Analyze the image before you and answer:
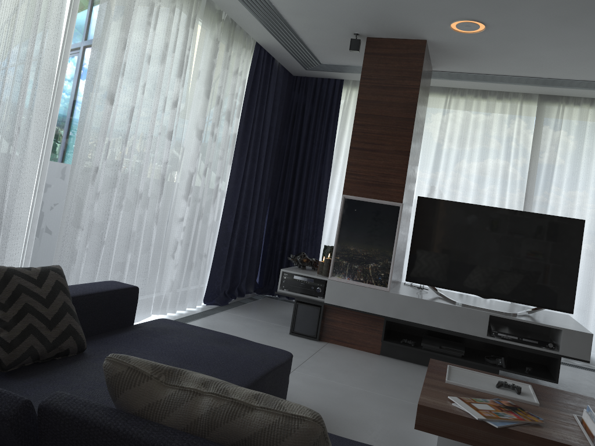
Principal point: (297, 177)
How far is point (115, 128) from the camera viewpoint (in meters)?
3.32

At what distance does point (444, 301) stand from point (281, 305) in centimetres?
195

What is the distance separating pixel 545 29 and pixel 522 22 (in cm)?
20

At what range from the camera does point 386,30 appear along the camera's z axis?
4113 millimetres

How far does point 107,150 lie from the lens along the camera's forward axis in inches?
126

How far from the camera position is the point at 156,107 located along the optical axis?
3.59m

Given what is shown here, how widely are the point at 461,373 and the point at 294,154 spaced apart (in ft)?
11.9

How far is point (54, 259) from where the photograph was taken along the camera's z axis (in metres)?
2.93

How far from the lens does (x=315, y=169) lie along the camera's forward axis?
585cm

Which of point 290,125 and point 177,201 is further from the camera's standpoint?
point 290,125

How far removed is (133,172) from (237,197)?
1.59 metres

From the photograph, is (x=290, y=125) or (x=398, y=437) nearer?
(x=398, y=437)

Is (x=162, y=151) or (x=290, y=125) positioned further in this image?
(x=290, y=125)

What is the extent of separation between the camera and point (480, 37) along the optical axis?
394 centimetres

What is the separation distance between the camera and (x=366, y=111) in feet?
14.0

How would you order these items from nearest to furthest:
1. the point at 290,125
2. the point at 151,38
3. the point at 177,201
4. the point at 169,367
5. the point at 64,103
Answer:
the point at 169,367 < the point at 64,103 < the point at 151,38 < the point at 177,201 < the point at 290,125

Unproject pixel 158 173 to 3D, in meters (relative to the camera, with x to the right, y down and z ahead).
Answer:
(-1.02, -0.03, 3.78)

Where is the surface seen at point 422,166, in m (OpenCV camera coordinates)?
(1.35, -0.11, 5.55)

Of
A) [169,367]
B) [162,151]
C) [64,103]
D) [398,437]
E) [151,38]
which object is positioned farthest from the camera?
[162,151]

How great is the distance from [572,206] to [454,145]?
1.28 m

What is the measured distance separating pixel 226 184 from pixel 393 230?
65.5 inches

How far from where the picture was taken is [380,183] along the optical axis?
416 cm

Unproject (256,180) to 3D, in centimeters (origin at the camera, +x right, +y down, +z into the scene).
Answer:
(-43, 3, 544)
